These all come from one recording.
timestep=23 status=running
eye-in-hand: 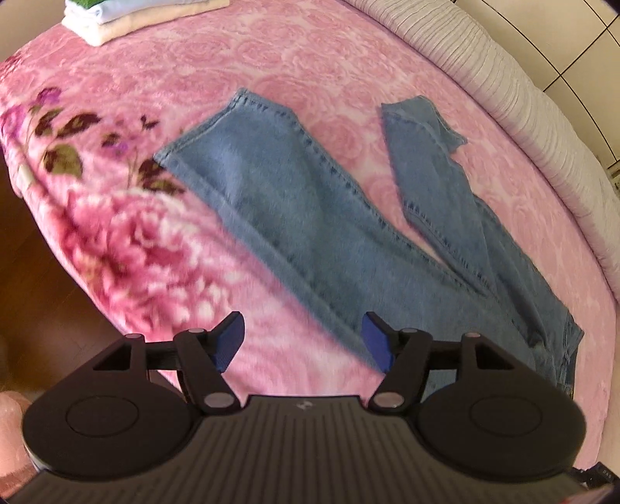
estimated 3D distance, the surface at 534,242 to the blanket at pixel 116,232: 77.8 centimeters
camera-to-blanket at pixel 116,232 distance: 24.0 centimeters
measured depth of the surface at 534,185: 63.0 centimeters
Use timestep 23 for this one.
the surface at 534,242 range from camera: 53.2 centimeters
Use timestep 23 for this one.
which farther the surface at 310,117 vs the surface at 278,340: The surface at 310,117
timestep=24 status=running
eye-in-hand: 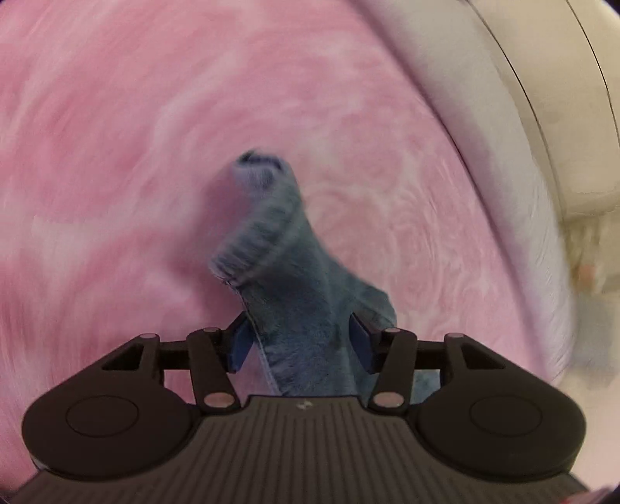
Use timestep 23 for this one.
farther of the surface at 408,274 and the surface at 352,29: The surface at 352,29
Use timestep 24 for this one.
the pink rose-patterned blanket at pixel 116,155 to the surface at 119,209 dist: 3.0 centimeters
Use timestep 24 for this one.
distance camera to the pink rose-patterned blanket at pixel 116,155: 12.1 centimeters
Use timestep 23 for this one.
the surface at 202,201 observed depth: 28.4 centimeters
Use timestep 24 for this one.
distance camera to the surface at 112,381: 5.8 centimeters
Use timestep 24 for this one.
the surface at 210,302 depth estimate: 14.0 centimeters
